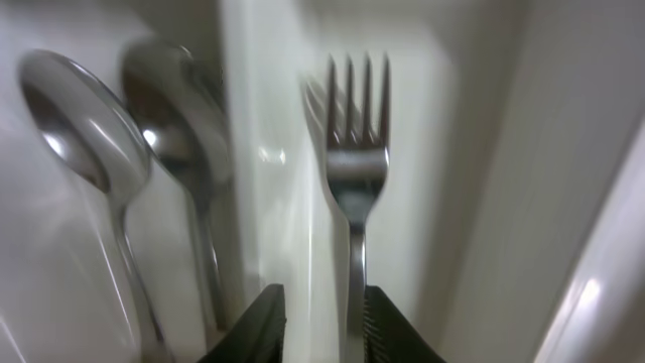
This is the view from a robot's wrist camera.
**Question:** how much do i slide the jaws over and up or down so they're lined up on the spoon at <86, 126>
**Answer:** 3.4in to the left and 1.5in up

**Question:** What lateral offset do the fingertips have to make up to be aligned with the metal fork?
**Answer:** 0.6in to the right

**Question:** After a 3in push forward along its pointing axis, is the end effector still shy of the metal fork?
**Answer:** nope

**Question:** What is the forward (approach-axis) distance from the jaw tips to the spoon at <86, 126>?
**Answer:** 1.8in

